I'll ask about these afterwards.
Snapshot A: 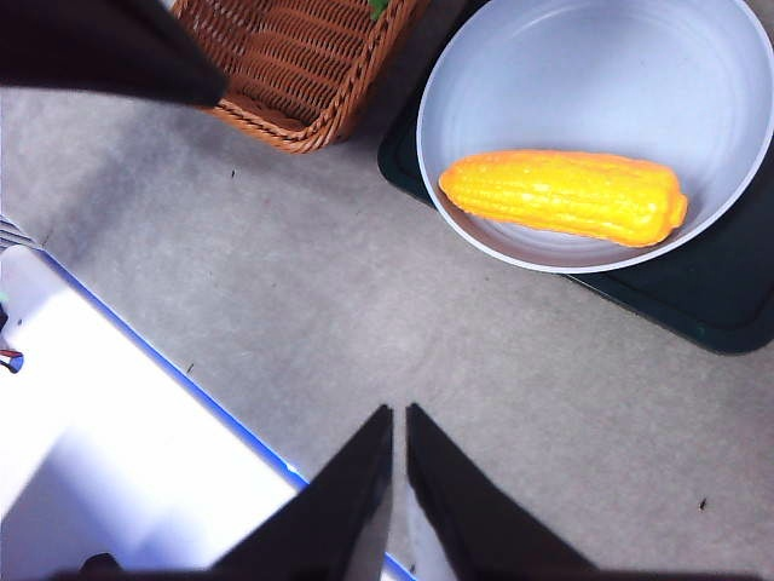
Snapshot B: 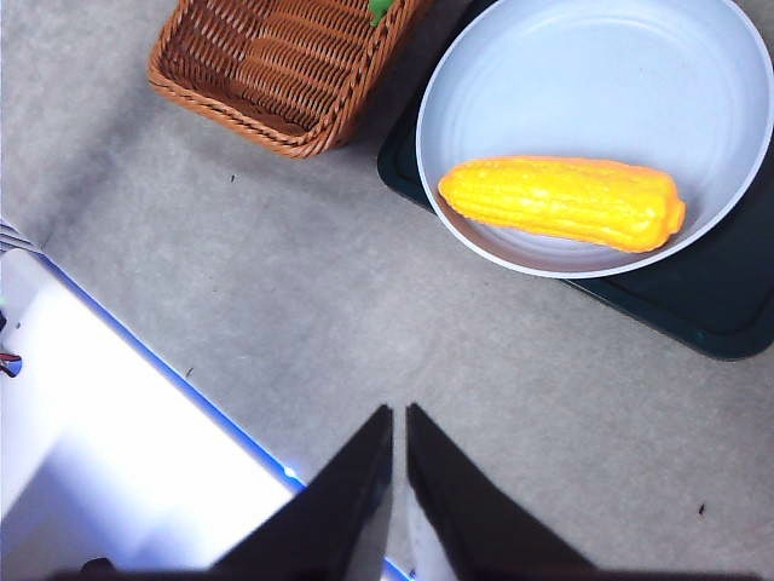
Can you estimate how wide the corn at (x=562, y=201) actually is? 4.4cm
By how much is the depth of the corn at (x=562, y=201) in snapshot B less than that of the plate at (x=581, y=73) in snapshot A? 5.7cm
